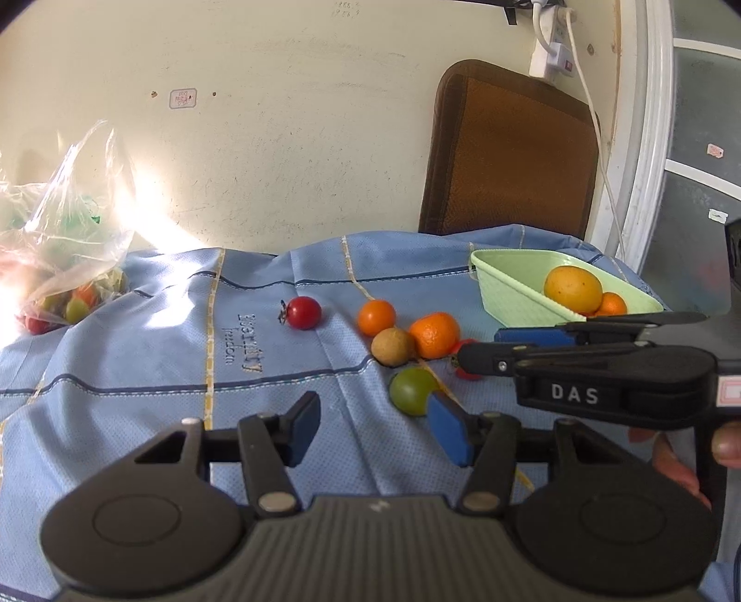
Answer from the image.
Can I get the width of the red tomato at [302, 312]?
about 3.1 cm

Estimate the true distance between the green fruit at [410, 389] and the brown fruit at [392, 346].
about 4.5 cm

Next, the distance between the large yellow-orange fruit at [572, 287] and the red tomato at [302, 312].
about 24.6 cm

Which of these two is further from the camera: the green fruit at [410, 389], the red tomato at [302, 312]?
the red tomato

